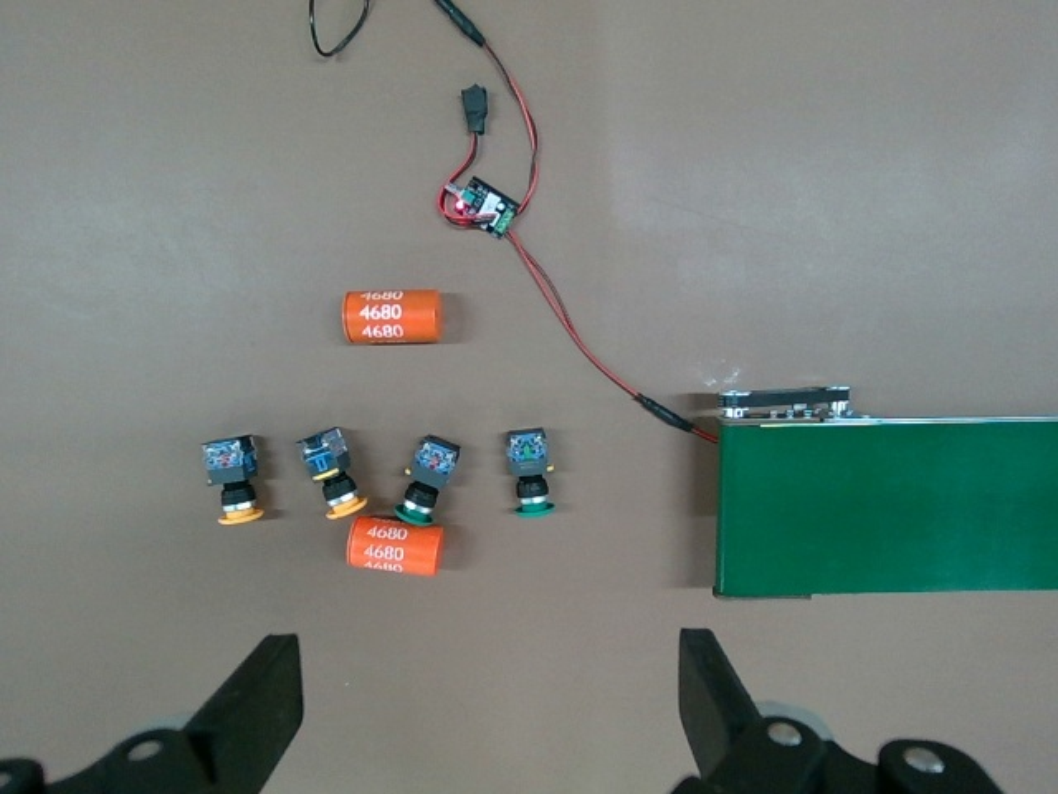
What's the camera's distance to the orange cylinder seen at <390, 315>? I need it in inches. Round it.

21

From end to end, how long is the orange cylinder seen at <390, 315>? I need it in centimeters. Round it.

8

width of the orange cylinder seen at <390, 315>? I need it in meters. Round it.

0.05

